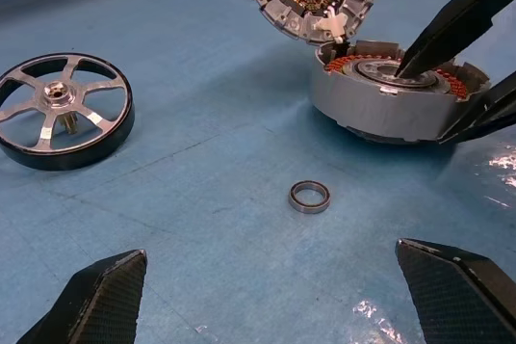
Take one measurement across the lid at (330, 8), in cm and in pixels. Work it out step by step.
Physical size ≈ 6.9 cm
Opposite edges: (260, 8), (370, 8)
Size in pixels = 370 − 260 = 110 px
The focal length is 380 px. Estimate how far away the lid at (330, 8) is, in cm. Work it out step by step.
Depth = focal length × physical size ÷ size in pixels = 380 × 6.9 ÷ 110 = 23.8 cm
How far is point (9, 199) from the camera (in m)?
0.20
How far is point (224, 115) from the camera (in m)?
0.25
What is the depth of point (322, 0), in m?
0.23
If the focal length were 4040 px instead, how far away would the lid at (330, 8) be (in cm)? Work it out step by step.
Depth = focal length × physical size ÷ size in pixels = 4040 × 6.9 ÷ 110 = 253.4 cm
